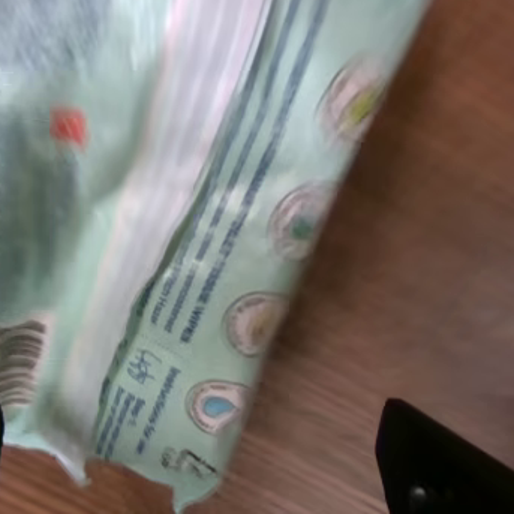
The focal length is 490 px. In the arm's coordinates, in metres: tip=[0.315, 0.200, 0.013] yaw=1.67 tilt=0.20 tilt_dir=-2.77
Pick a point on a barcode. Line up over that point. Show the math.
Barcode: at (18, 340)
Going straight down, the gripper lands at: (191, 389)
Error right in the picture ≈ -0.039 m
Error up in the picture ≈ 0.008 m
Picture right, in the arm's axes = (cos(yaw), sin(yaw)) = (cos(1.67), sin(1.67)) = (-0.099, 0.995)
Picture up, in the arm's axes = (-sin(yaw), cos(yaw)) = (-0.995, -0.099)
Move = error right * picture right + error up * picture up = -0.039 * (-0.099, 0.995) + 0.008 * (-0.995, -0.099) = (-0.004, -0.040) m
Goal = tip + move = (0.315, 0.200) + (-0.004, -0.040) = (0.311, 0.160) m
Distance to move = sqrt((-0.004)^2 + (-0.040)^2) = 0.040 m
Lined up before moving (within 0.02 m)? 0.040 >= 0.02, so no
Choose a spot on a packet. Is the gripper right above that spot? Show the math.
Packet: at (165, 99)
Going straight down, the gripper lands at: (191, 389)
Error right in the picture ≈ -0.005 m
Error up in the picture ≈ 0.061 m
Picture right, in the arm's axes = (cos(yaw), sin(yaw)) = (cos(1.67), sin(1.67)) = (-0.099, 0.995)
Picture up, in the arm's axes = (-sin(yaw), cos(yaw)) = (-0.995, -0.099)
Move = error right * picture right + error up * picture up = -0.005 * (-0.099, 0.995) + 0.061 * (-0.995, -0.099) = (-0.060, -0.011) m
Goal = tip + move = (0.315, 0.200) + (-0.060, -0.011) = (0.255, 0.189) m
Distance to move = sqrt((-0.060)^2 + (-0.011)^2) = 0.061 m
Lined up (within 0.02 m)? 0.061 >= 0.02, so no
